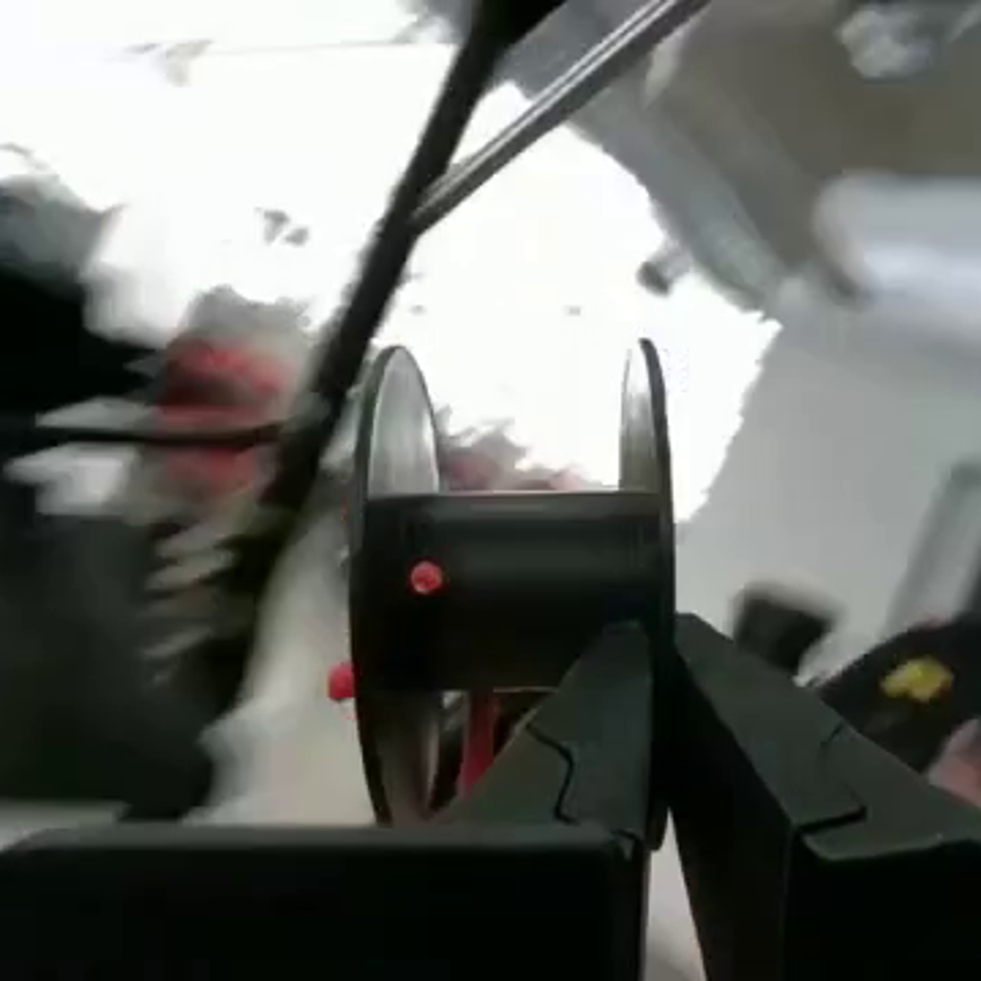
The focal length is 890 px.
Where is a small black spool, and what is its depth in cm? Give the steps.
Location: (494, 573)
Edges: (350, 587), (671, 577)
Size in pixels = sqrt((671 - 350)^2 + (587 - 577)^2) = 321 px
Real size: about 3.9 cm
Distance = focal length * real size / size in pixels = 890 * 3.9 / 321 = 10.8 cm
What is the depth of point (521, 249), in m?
4.192
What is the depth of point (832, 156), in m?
3.278
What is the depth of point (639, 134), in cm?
324.0
